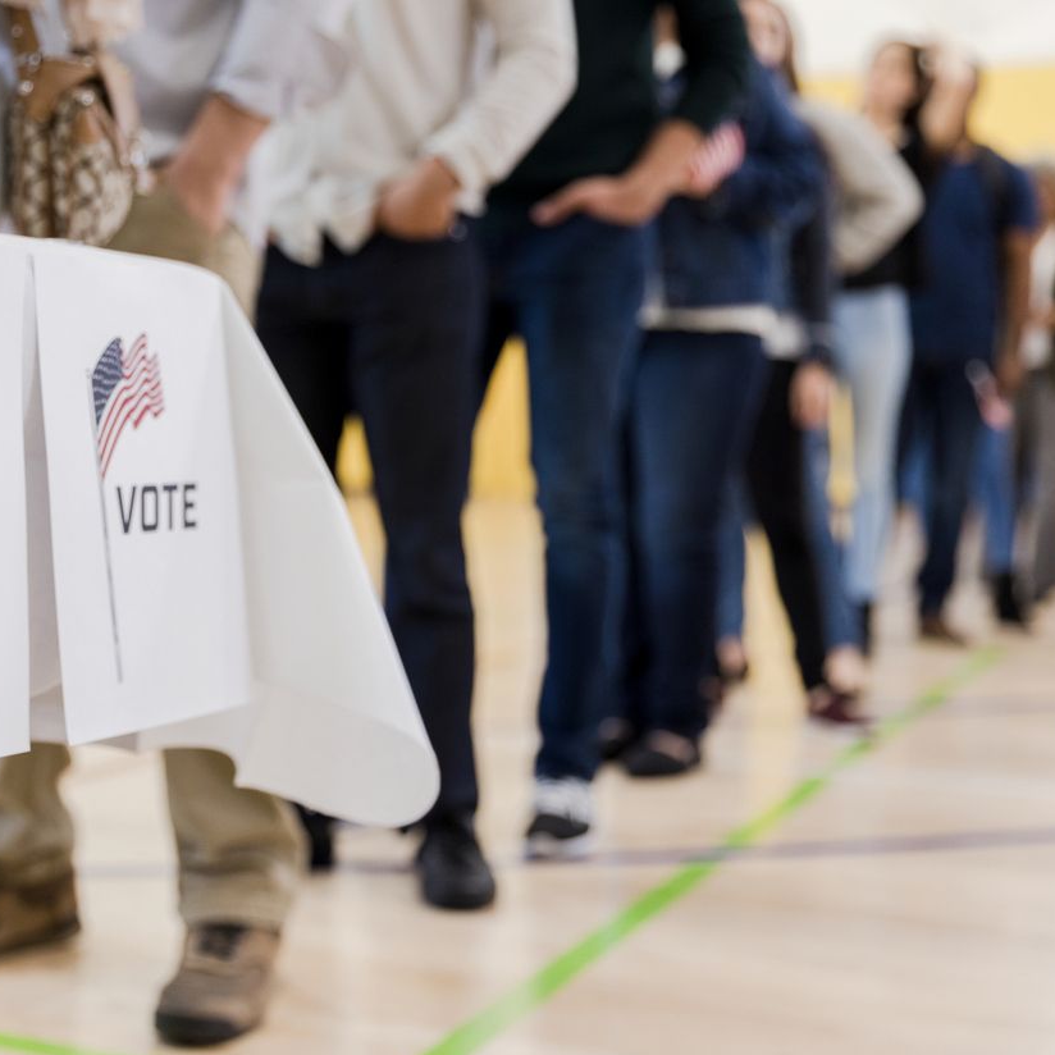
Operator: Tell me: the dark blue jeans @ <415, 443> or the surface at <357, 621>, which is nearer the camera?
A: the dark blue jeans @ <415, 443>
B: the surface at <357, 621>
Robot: B
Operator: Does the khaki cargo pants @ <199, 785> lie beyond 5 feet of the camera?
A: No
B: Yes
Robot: B
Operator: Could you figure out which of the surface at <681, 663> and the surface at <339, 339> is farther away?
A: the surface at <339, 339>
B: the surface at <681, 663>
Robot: B
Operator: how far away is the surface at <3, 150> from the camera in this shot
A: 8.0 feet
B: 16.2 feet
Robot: A
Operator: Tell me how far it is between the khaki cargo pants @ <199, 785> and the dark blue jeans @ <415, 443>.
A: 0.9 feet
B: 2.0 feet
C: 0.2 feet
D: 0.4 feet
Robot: B
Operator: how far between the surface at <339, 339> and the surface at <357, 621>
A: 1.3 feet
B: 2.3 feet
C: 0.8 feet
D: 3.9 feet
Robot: D
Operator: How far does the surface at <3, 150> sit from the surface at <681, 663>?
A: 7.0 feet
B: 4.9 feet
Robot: A
